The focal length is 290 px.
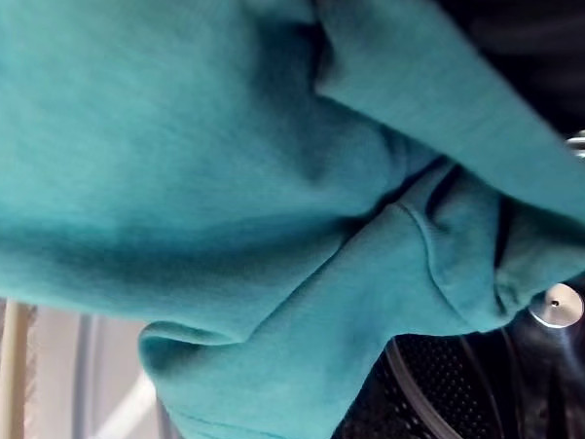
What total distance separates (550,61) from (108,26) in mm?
86

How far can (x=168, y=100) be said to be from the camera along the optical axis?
0.073m

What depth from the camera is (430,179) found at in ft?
0.247

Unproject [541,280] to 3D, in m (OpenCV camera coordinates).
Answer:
(0.067, 0.016, 0.077)

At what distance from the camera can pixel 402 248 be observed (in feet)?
0.250

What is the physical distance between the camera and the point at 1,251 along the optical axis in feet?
0.199

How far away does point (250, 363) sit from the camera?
84 millimetres

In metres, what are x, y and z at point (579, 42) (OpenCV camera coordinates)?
(0.070, -0.043, 0.070)

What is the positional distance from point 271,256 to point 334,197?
0.021 metres

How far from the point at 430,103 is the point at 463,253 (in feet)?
0.134

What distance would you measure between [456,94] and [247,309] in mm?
65

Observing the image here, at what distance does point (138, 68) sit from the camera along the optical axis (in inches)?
2.67

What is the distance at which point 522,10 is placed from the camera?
0.054 meters

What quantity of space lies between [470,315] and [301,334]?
0.049 meters

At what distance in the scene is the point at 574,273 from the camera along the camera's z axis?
2.96 inches

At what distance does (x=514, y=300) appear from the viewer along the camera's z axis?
0.267 feet

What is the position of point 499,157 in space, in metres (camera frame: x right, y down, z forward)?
(0.048, -0.014, 0.068)

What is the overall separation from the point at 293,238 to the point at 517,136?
0.055 m
